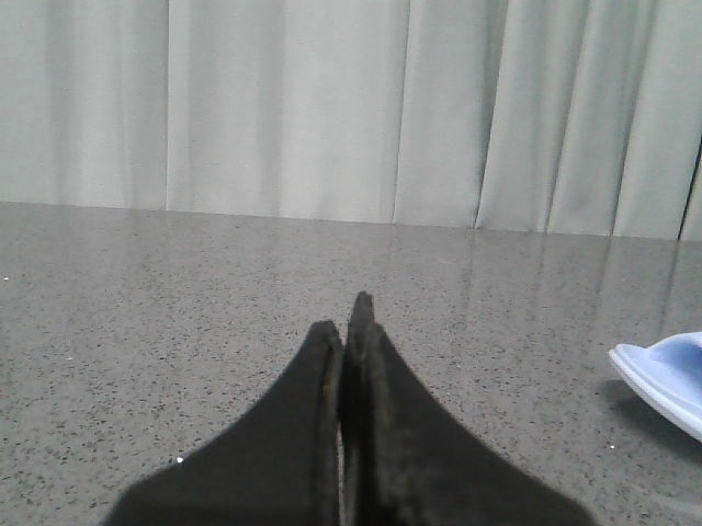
How distant is pixel (534, 71) from pixel (168, 415) (m)? Answer: 0.619 meters.
Find the distance between pixel (74, 166) and the camera. Answer in m. Answer: 0.729 meters.
As seen in the photo, which lies farther from the camera: pixel (608, 322) or pixel (103, 433)? Answer: Pixel (608, 322).
Depth to pixel (268, 431), please. Answer in m. Answer: 0.073 meters.
